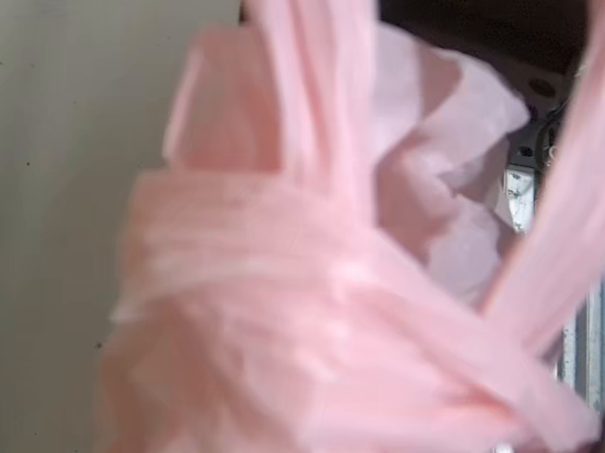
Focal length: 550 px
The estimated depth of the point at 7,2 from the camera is 13.4 in.
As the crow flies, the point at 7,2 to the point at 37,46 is 1.4 in.
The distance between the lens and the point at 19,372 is 12.3 in.
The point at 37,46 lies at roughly 13.4 in from the camera.
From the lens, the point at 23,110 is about 13.1 in away.
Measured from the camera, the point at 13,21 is 13.4 in away.
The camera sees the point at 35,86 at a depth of 13.3 in.
